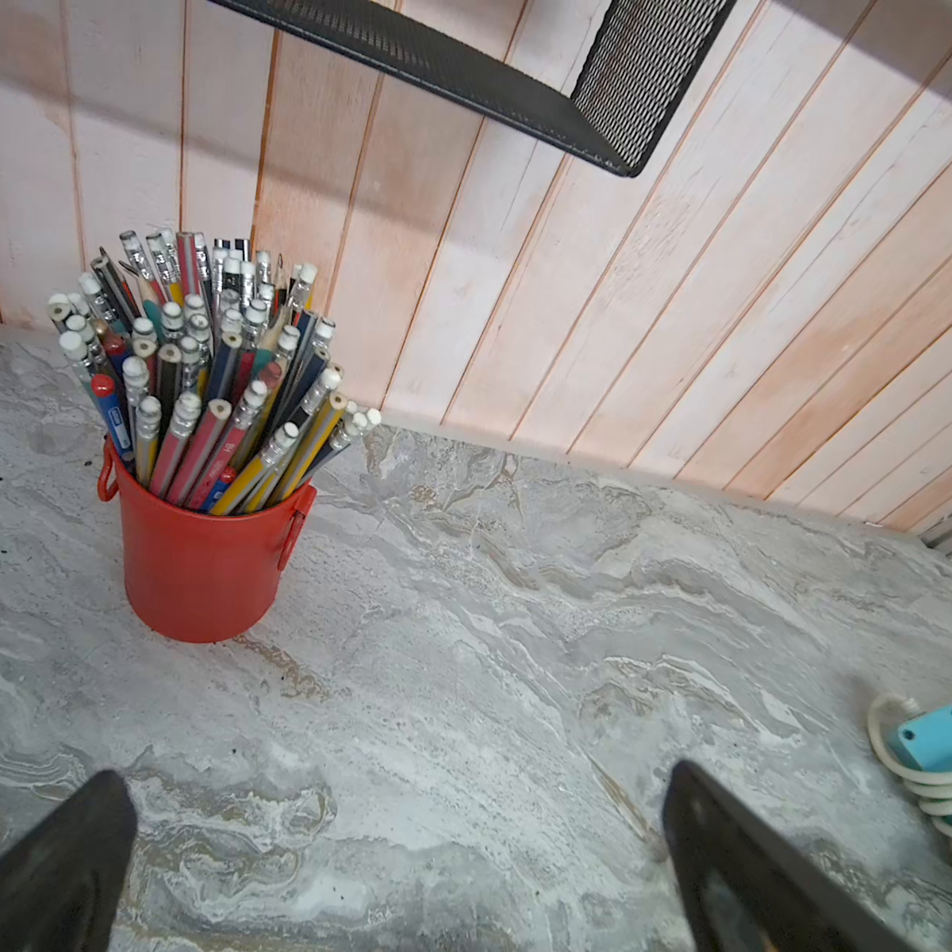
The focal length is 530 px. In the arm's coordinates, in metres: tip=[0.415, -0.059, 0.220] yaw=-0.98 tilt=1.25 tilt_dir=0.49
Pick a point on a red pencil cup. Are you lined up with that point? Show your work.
Red pencil cup: pixel (204, 566)
Going straight down, the gripper lands at: (261, 938)
Offset right in the image ≈ -0.057 m
Offset up in the image ≈ 0.119 m
Image right, in the arm's axes = (cos(yaw), sin(yaw)) = (cos(-0.98), sin(-0.98)) = (0.557, -0.830)
Image up, in the arm's axes = (-sin(yaw), cos(yaw)) = (0.830, 0.557)
Move = offset right · image right + offset up · image up = -0.057 · (0.557, -0.830) + 0.119 · (0.830, 0.557) = (0.067, 0.114) m
Goal = tip + move = (0.415, -0.059) + (0.067, 0.114) = (0.482, 0.055) m
Length of the move = √(0.067² + 0.114²) = 0.132 m
Lined up (within 0.02 m)? 0.132 ≥ 0.02, so no
